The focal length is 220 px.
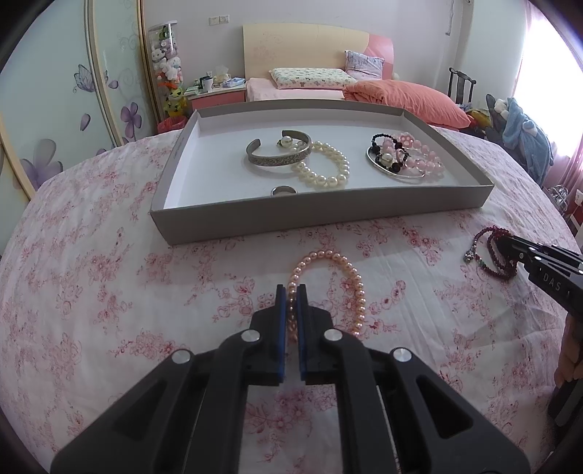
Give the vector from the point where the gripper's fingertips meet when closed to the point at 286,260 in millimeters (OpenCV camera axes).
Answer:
(-3, -20, 15)

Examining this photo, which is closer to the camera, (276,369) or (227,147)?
(276,369)

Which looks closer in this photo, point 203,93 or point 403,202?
point 403,202

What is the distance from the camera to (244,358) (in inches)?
2.51

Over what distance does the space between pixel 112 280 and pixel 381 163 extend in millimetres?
271

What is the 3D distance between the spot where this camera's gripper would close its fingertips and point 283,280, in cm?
1.1

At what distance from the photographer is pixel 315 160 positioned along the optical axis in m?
0.219

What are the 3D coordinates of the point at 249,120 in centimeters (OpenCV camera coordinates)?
(-5.6, -15.8, 27.0)

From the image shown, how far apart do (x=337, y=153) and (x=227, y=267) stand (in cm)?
15.9

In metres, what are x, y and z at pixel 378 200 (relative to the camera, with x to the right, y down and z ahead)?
(0.063, -0.027, 0.151)

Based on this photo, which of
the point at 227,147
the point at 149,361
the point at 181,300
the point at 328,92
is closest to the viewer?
the point at 149,361

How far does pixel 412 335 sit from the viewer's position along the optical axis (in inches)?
4.40

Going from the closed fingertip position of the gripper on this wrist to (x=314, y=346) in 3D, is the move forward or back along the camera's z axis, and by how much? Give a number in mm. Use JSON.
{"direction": "back", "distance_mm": 59}

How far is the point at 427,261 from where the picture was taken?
14.6 cm

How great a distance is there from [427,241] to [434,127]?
0.351 m

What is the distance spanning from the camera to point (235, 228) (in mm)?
147

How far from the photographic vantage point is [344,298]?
0.129 metres

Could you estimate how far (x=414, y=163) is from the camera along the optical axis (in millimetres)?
211

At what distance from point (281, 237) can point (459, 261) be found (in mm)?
148

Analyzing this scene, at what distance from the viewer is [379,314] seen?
12.2 cm

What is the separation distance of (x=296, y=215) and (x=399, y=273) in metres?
0.082

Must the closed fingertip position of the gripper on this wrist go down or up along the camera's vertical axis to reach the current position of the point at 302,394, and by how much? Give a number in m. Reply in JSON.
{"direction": "down", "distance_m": 0.045}

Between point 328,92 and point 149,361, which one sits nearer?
point 149,361

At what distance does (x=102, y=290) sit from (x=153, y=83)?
2.121 m

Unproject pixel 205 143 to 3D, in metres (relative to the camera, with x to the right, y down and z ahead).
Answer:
(-0.105, -0.116, 0.244)

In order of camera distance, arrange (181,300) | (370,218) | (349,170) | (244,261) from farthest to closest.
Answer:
(349,170), (370,218), (244,261), (181,300)

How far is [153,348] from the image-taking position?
0.102 metres
